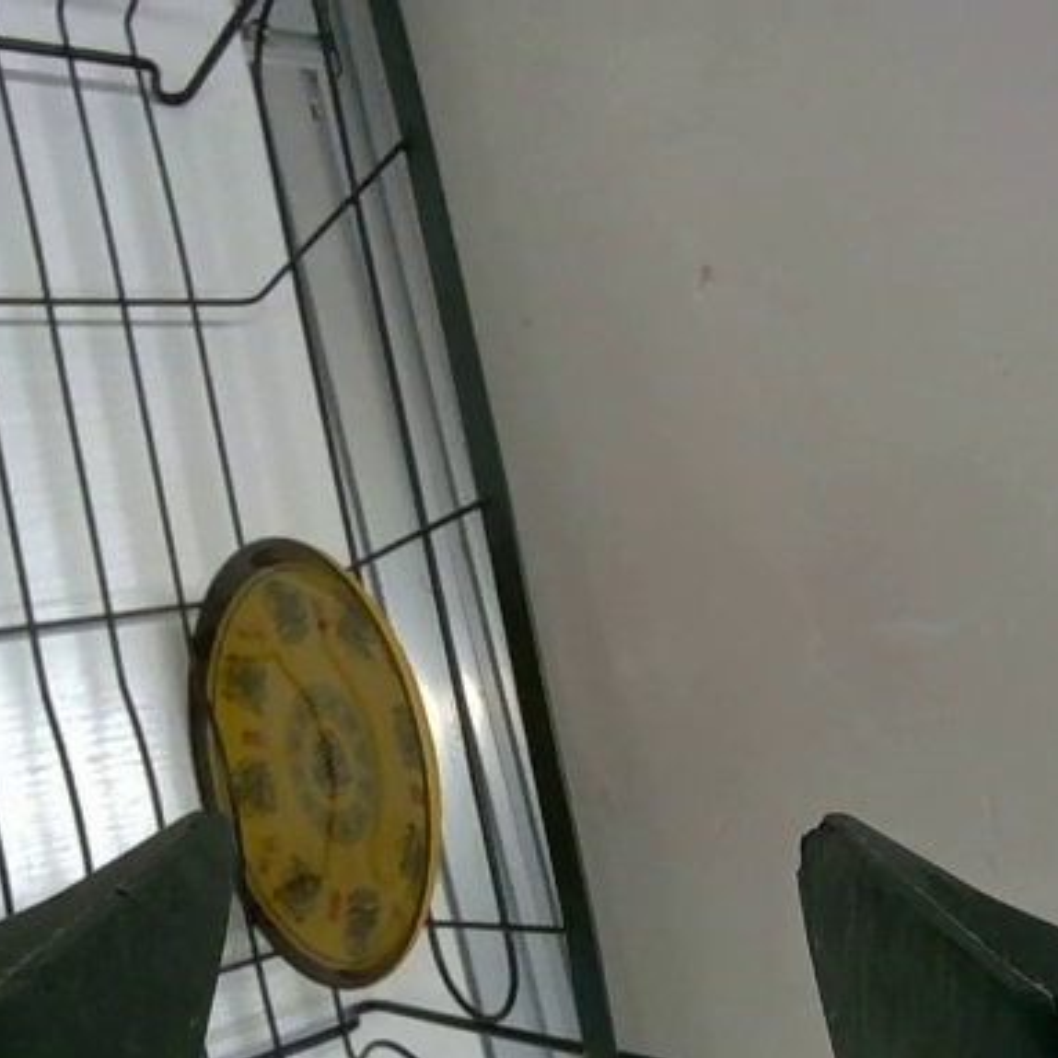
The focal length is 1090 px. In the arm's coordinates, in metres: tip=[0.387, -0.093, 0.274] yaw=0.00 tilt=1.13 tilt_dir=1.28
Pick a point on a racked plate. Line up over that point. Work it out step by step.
Racked plate: at (319, 761)
Spot straight below the gripper: (115, 867)
Offset right in the picture ≈ 0.052 m
Offset up in the picture ≈ 0.034 m
Picture right, in the arm's axes = (cos(yaw), sin(yaw)) = (cos(0.00), sin(0.00)) = (1.000, 0.000)
Picture up, in the arm's axes = (-sin(yaw), cos(yaw)) = (0.000, 1.000)
Move = offset right * picture right + offset up * picture up = 0.052 * (1.000, 0.000) + 0.034 * (0.000, 1.000) = (0.052, 0.034) m
Goal = tip + move = (0.387, -0.093) + (0.052, 0.034) = (0.439, -0.059) m
Distance to move = sqrt(0.052^2 + 0.034^2) = 0.062 m
Lined up before the move (within 0.02 m)? 0.062 >= 0.02, so no
